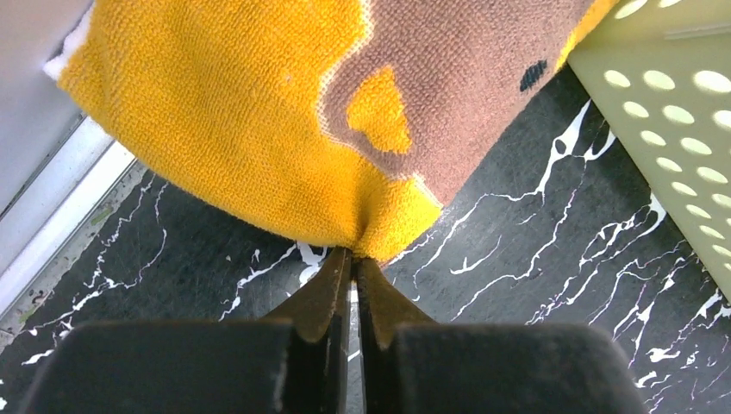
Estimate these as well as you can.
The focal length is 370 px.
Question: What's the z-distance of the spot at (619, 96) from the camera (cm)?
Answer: 13 cm

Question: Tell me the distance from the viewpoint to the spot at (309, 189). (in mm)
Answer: 116 mm

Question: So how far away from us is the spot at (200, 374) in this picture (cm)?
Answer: 3 cm

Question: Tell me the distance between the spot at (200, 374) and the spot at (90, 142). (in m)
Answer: 0.12 m

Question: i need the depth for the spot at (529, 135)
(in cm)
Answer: 15 cm

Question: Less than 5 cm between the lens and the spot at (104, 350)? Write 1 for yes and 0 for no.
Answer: 1

